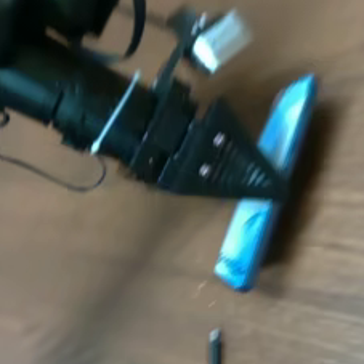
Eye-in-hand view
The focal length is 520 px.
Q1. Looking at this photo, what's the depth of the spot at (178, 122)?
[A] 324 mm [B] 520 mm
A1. A

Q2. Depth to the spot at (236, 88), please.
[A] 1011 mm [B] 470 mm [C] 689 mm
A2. B

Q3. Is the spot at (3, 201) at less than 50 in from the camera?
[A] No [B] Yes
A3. B

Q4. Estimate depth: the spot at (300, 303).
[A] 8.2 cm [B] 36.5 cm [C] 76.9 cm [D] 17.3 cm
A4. B

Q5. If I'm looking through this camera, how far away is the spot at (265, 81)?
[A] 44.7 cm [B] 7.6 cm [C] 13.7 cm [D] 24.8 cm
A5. A

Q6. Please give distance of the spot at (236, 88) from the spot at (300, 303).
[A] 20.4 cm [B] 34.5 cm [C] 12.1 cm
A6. A

